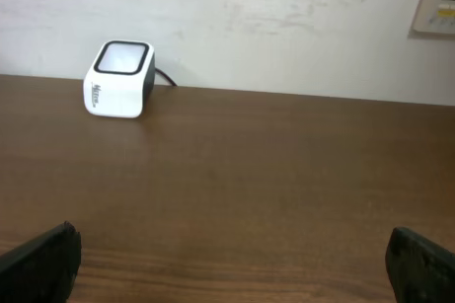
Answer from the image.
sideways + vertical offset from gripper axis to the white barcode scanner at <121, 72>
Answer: left: 6.8 inches, down: 2.4 inches
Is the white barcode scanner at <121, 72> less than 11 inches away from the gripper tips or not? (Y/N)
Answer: N
